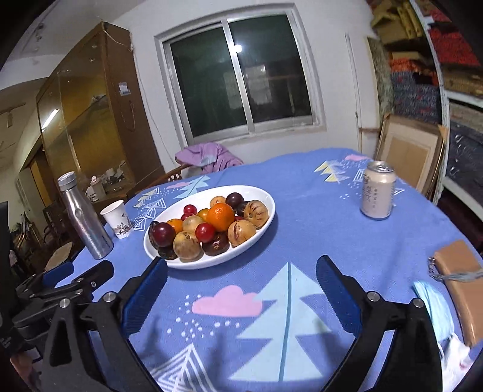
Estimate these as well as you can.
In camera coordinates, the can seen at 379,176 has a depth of 9.2in.
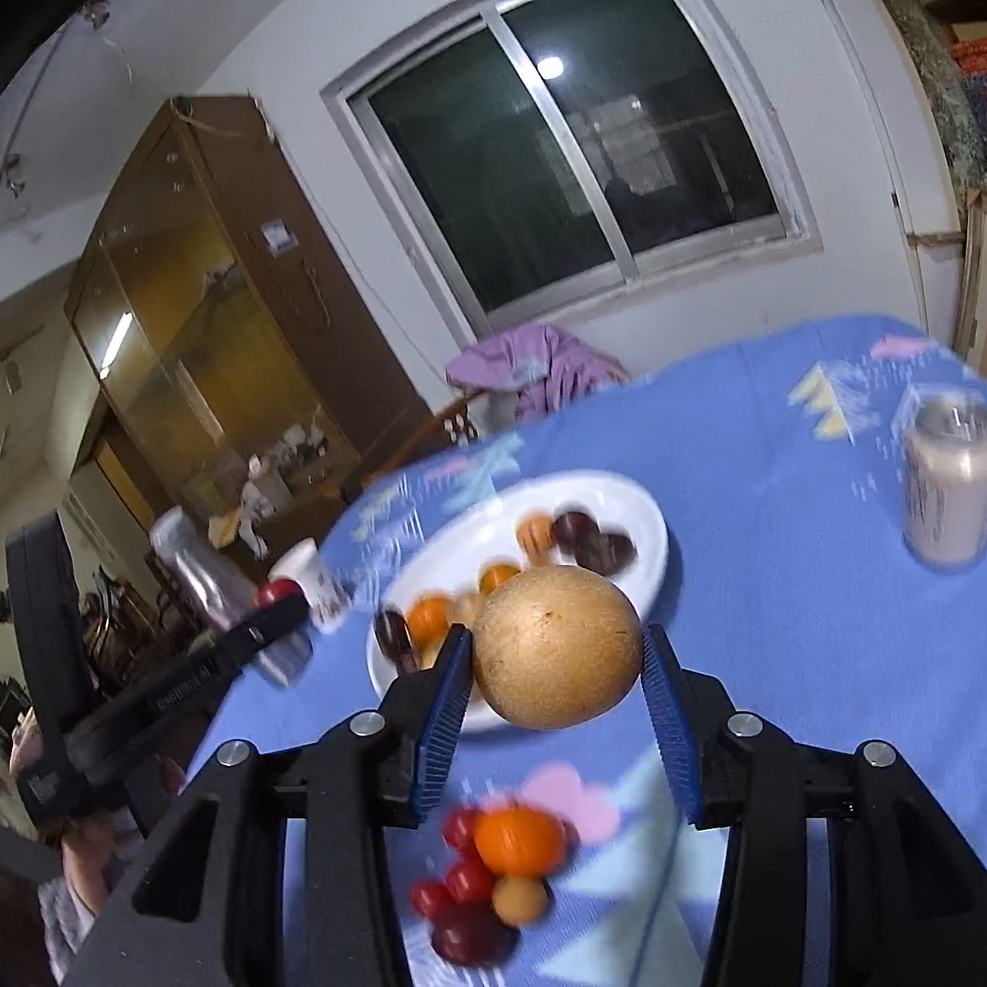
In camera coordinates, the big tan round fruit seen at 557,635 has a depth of 4.2in.
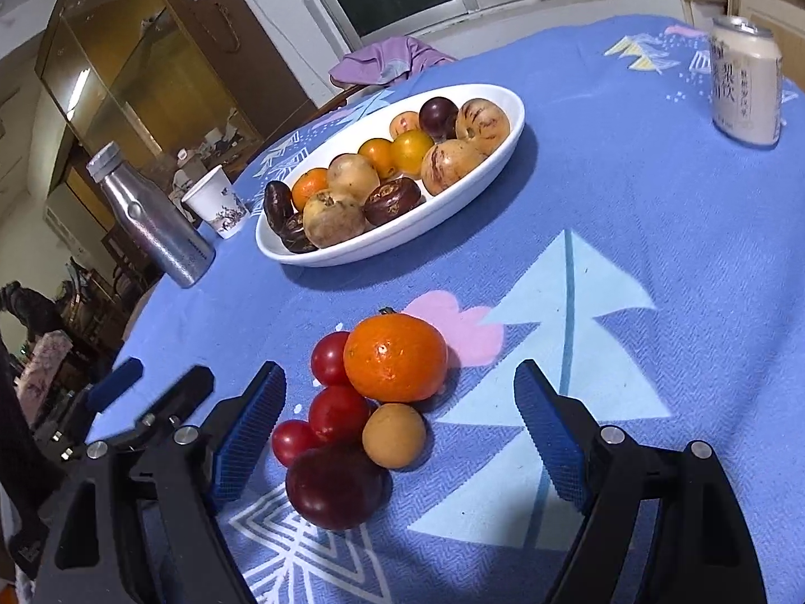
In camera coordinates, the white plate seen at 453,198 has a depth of 7.5in.
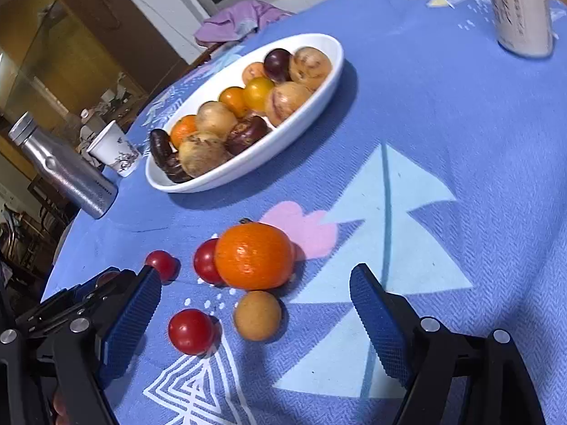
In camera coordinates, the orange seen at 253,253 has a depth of 5.6in.
